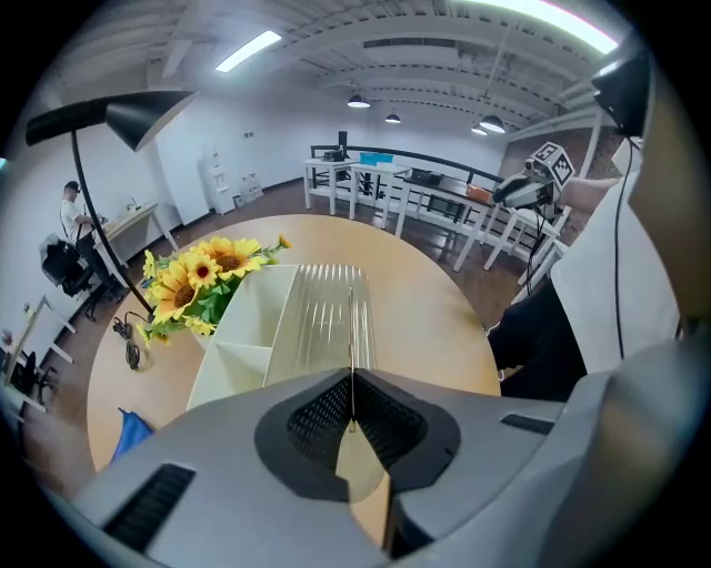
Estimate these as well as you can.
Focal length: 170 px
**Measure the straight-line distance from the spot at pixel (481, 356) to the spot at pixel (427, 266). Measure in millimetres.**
263 mm.

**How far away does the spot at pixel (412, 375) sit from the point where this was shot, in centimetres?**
22.9 cm.

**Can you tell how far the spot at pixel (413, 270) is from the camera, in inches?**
16.9 in.

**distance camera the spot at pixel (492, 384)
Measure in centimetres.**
21.0 cm.

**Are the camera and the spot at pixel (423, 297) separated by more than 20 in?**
No.

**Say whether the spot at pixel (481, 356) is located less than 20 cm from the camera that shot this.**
No.

